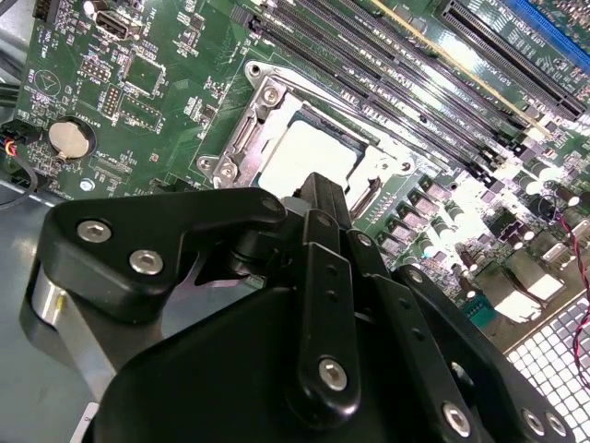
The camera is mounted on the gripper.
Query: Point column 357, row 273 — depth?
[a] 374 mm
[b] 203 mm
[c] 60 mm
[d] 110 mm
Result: d
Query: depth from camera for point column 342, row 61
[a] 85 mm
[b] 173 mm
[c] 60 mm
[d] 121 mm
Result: b
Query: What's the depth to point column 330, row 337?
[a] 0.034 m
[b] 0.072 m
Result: b
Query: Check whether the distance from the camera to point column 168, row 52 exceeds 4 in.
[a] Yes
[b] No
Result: a
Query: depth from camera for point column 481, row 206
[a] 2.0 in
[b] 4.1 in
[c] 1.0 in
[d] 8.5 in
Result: d
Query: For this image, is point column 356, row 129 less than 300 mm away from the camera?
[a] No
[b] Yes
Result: b
